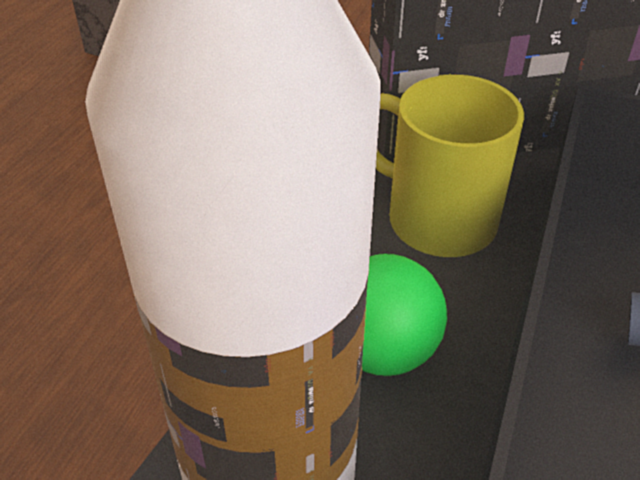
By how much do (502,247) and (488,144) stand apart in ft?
0.311

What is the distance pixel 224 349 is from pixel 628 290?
0.318 meters

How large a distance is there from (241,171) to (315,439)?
14.5 cm

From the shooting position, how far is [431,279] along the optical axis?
411 millimetres

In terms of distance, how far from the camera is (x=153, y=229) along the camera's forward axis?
0.726 feet

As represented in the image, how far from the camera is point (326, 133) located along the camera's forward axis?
0.205 m

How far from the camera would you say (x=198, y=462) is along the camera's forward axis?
0.320 metres

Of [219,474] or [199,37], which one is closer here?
[199,37]

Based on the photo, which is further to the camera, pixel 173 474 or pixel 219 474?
pixel 173 474

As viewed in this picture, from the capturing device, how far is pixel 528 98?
542 mm

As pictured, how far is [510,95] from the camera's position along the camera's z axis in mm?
473

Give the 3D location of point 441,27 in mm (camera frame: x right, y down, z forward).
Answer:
(77, -135, 486)

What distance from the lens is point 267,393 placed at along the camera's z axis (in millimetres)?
271

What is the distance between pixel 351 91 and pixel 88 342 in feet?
4.489

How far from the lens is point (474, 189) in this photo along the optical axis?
1.511 feet

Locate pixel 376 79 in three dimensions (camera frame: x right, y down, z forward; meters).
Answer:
(0.017, -0.048, 0.228)

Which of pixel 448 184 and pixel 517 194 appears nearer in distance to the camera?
pixel 448 184
